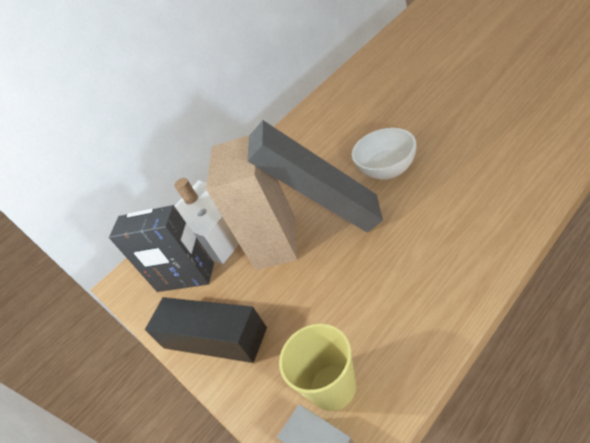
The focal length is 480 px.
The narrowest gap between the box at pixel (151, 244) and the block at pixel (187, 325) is 5.5 cm.
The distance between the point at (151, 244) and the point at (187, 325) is 13.7 cm.
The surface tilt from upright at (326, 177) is 33°.
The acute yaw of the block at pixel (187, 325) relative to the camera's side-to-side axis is 18°.
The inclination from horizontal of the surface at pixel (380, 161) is 0°.
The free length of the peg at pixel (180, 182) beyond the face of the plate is 4.0 cm.
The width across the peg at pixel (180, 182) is 2.5 cm.
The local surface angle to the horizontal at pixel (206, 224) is 1°.
